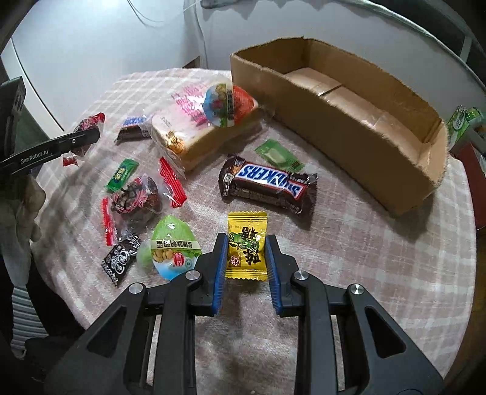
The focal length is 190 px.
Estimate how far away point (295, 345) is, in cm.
9.7
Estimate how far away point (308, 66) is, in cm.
26.2
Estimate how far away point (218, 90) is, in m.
0.150
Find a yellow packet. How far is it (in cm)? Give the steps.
Location: (247, 228)
Opposite edges: (246, 211), (246, 278)
Span in the image = 278 − 211 = 67 px
Physical span ≈ 4.4 cm
Depth = focal length × physical span / span in the image = 190 × 4.4 / 67 = 12.5 cm
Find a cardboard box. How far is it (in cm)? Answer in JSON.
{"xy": [279, 69], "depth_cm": 24.1}
